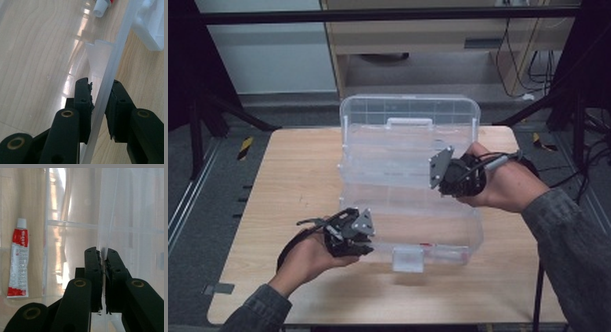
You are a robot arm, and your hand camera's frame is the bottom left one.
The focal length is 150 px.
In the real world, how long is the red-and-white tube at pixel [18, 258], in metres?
0.131

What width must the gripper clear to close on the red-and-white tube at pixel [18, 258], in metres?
0.026

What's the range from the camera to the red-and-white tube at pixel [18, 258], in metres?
0.241

